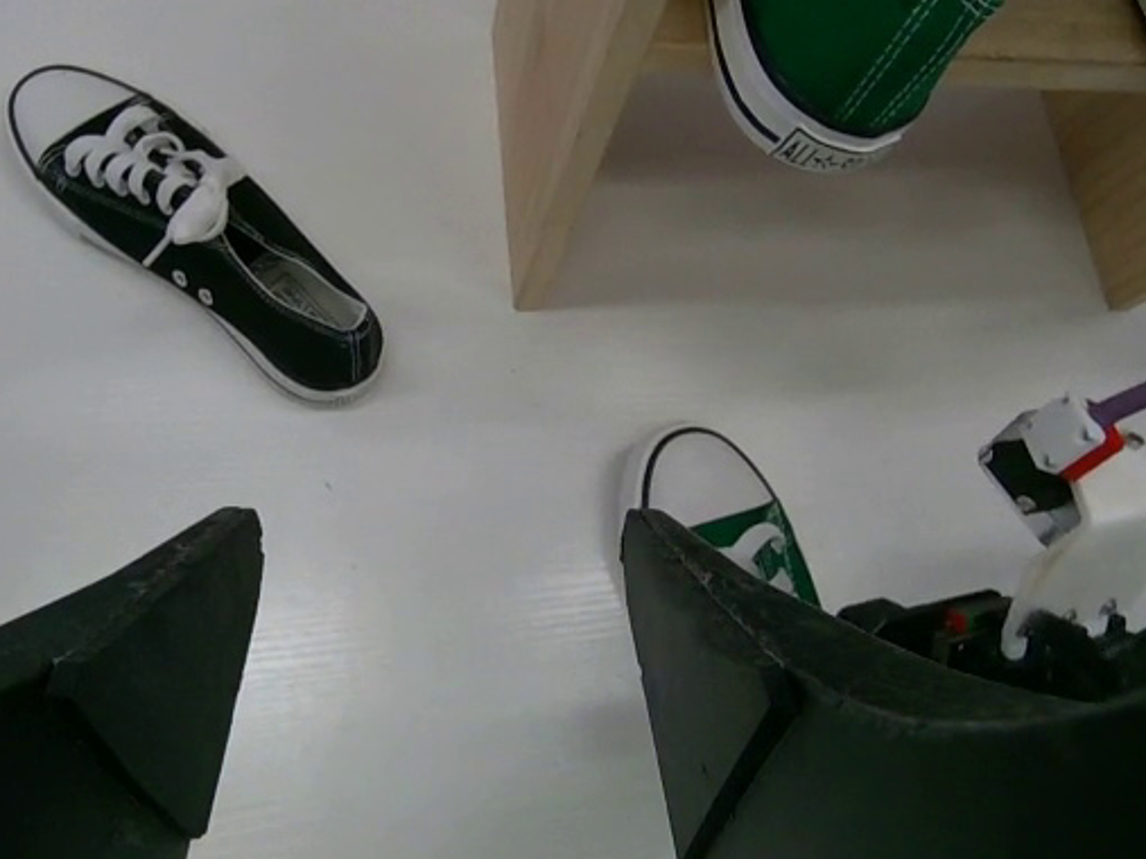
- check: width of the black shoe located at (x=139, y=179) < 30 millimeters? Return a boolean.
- False
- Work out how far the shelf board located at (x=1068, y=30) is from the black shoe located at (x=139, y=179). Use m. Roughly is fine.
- 0.40 meters.
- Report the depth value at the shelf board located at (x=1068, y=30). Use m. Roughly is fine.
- 0.33 meters.
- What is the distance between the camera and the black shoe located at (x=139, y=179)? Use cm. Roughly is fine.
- 43 centimeters.
